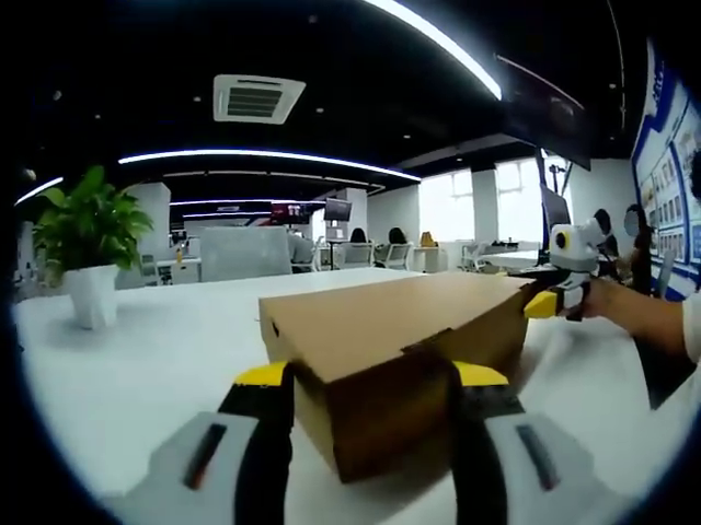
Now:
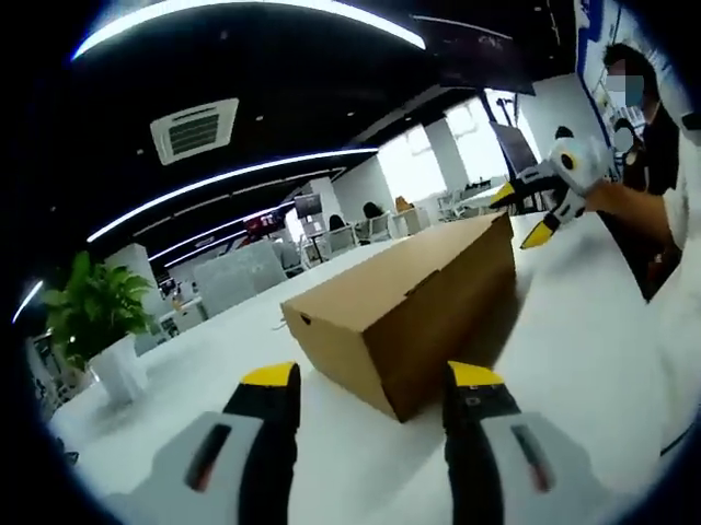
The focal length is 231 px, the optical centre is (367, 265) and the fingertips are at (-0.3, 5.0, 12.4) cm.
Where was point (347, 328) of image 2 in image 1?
[312, 370]
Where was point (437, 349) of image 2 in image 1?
[423, 420]
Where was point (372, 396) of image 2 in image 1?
[322, 442]
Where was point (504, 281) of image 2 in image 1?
[512, 350]
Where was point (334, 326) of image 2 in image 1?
[299, 356]
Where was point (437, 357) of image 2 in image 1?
[420, 429]
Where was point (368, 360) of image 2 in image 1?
[326, 414]
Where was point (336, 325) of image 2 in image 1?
[302, 357]
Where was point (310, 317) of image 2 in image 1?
[279, 330]
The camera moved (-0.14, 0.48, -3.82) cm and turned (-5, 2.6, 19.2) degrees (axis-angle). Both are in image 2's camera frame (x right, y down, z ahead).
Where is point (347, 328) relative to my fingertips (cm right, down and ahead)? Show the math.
In image 1: (312, 370)
Lens distortion: too large to triangulate
Estimated depth ~ 13.7 cm
Right of the camera ~ -1.2 cm
Down from the camera ~ 3.9 cm
From the fingertips = (right, down, depth) - fingertips = (-1.2, 3.9, 13.7) - (-0.3, 5.0, 12.4) = (-0.9, -1.1, 1.3) cm
Would closing now pinch that exact spot? maybe
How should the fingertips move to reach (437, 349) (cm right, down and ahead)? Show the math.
In image 1: (423, 420)
Lens distortion: too large to triangulate
Estimated depth ~ 17.6 cm
Right of the camera ~ 5.8 cm
Down from the camera ~ 7.0 cm
From the fingertips = (right, down, depth) - fingertips = (5.8, 7.0, 17.6) - (-0.3, 5.0, 12.4) = (6.1, 2.0, 5.2) cm
Would closing now pinch that exact spot? no
